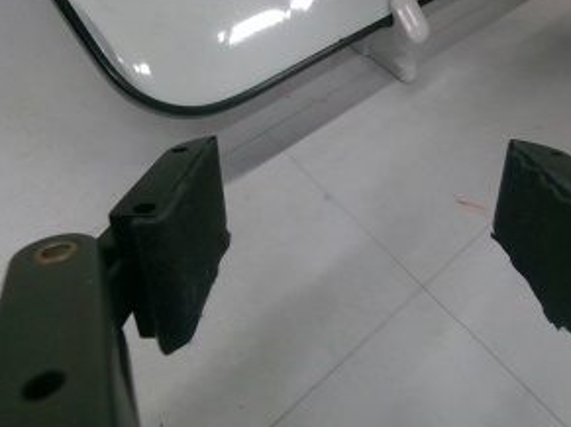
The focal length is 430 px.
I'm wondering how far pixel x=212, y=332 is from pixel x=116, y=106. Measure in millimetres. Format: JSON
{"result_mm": 114}
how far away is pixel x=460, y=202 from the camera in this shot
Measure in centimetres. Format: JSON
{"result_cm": 16}
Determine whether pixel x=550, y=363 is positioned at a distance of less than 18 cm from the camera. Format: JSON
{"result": true}
